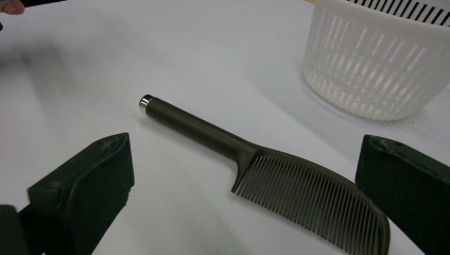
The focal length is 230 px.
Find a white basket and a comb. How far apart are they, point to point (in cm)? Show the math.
White basket: pixel (377, 66), depth ≈ 18.3 cm
Comb: pixel (281, 182), depth ≈ 17.0 cm
Difference in the image plane ≈ 12.0 cm
Depth difference = 18.3 − 17.0 = 1.3 cm
Total distance = √(difference in the image plane² + depth difference²) = √(12.0² + 1.3²) = 12.1 cm
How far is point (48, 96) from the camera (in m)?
0.244
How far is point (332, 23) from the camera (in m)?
0.197
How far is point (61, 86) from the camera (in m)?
0.254
